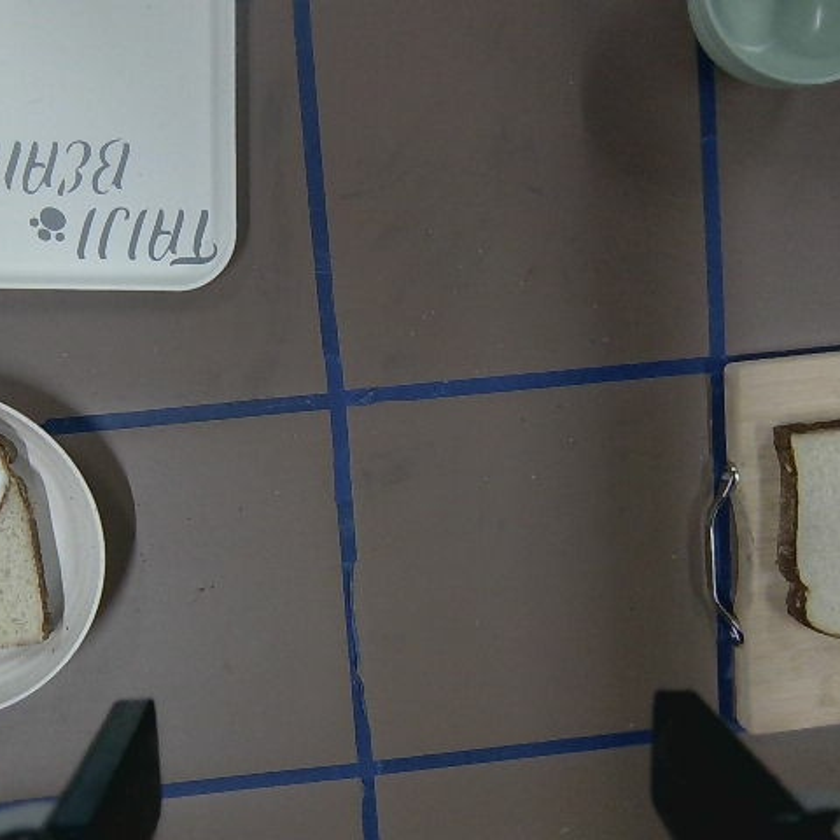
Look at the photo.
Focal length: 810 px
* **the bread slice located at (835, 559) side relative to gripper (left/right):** right
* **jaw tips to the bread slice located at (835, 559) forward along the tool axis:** 32.7 centimetres
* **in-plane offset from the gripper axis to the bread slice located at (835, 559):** 28.7 centimetres to the right and 6.3 centimetres down
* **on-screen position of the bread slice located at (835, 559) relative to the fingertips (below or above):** above
